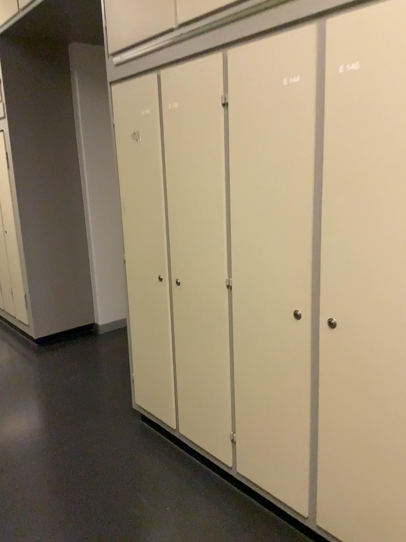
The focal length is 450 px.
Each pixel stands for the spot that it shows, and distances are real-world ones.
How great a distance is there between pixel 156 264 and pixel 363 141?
1.19 metres

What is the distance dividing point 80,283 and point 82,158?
109 centimetres

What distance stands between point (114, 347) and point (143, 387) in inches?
50.0

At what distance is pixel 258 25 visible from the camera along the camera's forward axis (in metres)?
1.47

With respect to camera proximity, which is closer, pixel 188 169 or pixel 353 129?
pixel 353 129

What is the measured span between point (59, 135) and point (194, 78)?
7.43ft

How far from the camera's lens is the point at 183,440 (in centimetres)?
226

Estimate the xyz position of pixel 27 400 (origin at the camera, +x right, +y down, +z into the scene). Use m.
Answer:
(-1.11, 0.86, 2.86)

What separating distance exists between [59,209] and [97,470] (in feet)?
7.42

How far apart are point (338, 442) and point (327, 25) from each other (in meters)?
1.30

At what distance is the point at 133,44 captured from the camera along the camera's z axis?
2.00 metres

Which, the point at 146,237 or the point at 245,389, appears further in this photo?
the point at 146,237

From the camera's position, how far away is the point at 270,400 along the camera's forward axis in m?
1.72

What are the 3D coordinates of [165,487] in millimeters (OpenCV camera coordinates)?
(-169, 1006, 2041)

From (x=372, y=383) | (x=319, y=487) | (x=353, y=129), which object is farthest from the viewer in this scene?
(x=319, y=487)

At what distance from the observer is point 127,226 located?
2193 mm

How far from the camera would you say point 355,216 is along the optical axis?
1.32 metres

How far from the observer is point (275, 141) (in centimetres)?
150

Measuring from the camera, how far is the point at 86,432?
8.17ft

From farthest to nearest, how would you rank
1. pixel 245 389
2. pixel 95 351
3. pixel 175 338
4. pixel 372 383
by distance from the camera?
pixel 95 351 > pixel 175 338 > pixel 245 389 > pixel 372 383

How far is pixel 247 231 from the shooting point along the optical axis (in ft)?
5.46

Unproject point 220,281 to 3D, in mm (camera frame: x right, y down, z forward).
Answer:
(72, 67, 1828)

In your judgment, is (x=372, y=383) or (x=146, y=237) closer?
(x=372, y=383)
